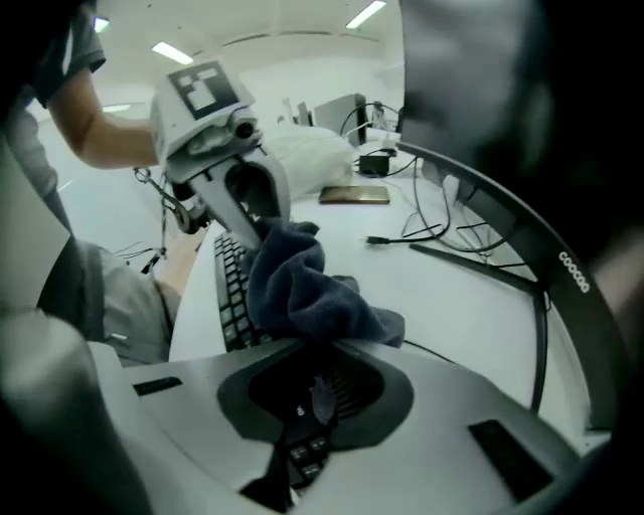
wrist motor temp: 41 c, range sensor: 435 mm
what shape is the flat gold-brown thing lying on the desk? it's a rectangle.
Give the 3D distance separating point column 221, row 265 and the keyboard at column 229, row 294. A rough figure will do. About 0.07 meters.
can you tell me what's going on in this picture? a gripper with a black and white marker on top is holding a bunched dark blue cloth over a white desk with a keyboard, cables and a monitor.
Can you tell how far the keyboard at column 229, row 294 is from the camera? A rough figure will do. About 0.18 meters.
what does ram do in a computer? it holds the data and programs the computer is using at the moment so they can be reached quickly.
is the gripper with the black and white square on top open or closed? it looks mostly closed, with its tips pinching something.
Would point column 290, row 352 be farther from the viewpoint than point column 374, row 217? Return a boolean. False
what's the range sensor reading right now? 435 mm
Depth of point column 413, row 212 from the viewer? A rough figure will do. About 0.27 meters.
